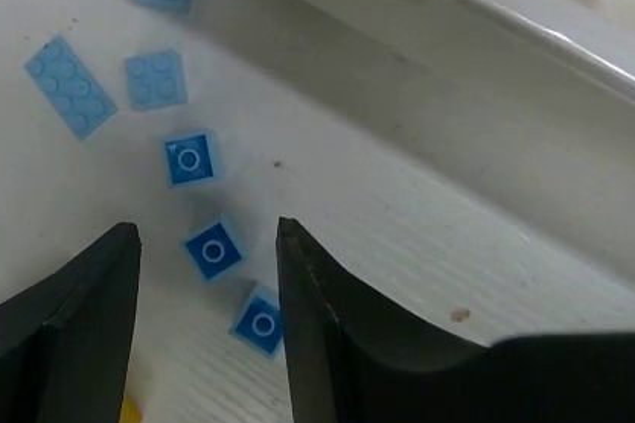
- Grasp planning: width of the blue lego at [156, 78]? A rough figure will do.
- About 2 centimeters.
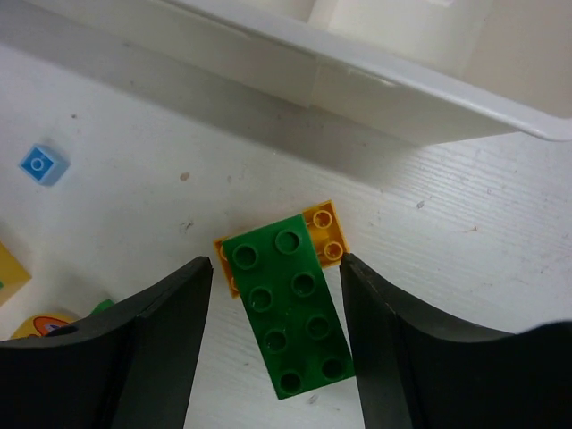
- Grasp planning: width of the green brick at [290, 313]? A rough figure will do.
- About 3 centimeters.
